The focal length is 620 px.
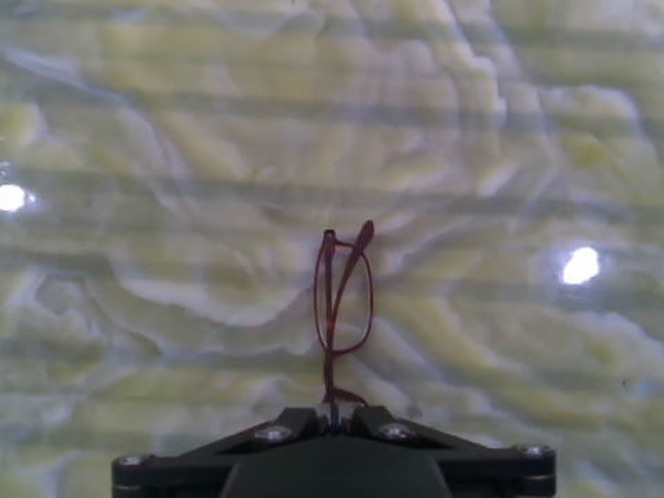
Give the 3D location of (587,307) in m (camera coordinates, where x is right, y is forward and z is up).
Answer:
(0.118, 0.288, -0.027)

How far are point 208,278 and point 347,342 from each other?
0.236ft

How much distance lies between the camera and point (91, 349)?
0.295 m

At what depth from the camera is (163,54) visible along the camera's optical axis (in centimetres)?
29.5

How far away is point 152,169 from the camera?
11.62 inches

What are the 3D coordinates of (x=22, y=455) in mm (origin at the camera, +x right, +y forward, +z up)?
(-143, 296, -96)

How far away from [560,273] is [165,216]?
18.6cm

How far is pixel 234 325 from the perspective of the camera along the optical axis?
0.293 m

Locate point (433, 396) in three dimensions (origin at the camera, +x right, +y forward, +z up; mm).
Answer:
(47, 290, -68)

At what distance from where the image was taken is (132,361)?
295mm

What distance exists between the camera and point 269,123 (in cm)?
29.3

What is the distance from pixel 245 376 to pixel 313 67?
14.8 cm

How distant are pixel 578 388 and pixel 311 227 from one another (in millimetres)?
144

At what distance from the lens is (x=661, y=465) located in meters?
0.287

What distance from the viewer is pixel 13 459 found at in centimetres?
29.6

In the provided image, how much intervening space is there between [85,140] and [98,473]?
0.155 m

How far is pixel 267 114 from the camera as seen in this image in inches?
11.55

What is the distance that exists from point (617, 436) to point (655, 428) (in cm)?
1.8
